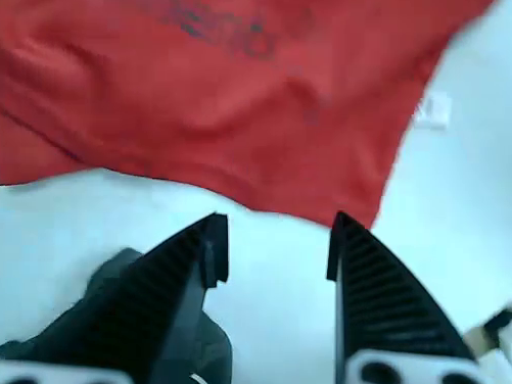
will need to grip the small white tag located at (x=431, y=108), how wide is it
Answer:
Somewhere near 1.5 cm.
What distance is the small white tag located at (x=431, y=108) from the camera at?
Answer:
21.6 cm, roughly.
